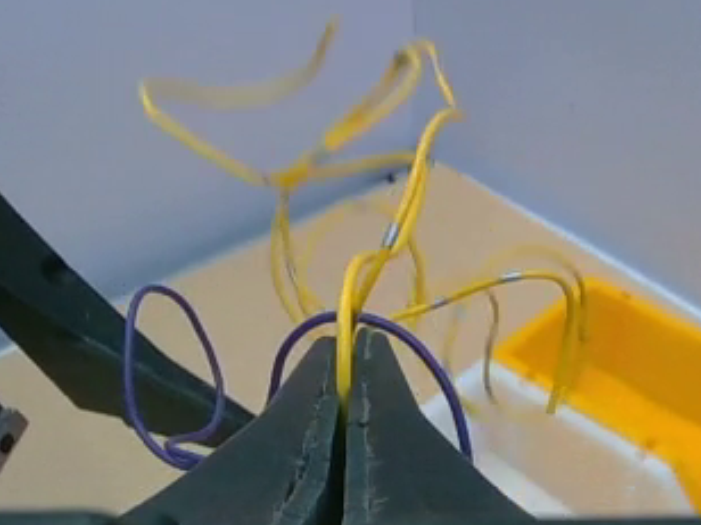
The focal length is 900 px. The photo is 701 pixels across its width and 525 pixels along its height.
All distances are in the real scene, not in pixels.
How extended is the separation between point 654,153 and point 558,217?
0.144m

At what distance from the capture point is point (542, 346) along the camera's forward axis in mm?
648

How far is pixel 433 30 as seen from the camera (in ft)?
2.901

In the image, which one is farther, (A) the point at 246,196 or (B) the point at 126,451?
(A) the point at 246,196

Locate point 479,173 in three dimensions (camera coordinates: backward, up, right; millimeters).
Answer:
(-914, 91, 131)

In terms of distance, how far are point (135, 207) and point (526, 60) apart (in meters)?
0.378

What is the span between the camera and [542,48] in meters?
0.770

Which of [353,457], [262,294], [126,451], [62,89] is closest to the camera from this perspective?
[353,457]

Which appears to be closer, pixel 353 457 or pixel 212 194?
pixel 353 457

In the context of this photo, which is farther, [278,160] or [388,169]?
[388,169]

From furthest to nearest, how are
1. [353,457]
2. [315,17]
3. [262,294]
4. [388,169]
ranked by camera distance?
[388,169] > [315,17] > [262,294] > [353,457]

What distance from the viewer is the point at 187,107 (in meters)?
0.813

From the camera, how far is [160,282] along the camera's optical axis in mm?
828

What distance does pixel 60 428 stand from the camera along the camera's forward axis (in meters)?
0.681

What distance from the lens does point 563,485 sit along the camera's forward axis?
0.580m

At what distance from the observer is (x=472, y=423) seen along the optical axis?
2.041 ft

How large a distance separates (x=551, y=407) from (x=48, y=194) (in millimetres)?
465

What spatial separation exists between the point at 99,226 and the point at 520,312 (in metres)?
0.380

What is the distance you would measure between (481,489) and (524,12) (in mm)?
741

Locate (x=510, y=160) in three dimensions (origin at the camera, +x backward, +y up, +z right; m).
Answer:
(-0.864, 0.099, 0.155)

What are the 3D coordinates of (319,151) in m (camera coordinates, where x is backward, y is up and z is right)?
(-0.892, 0.111, -0.030)

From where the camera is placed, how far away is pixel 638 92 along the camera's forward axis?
69.9 centimetres
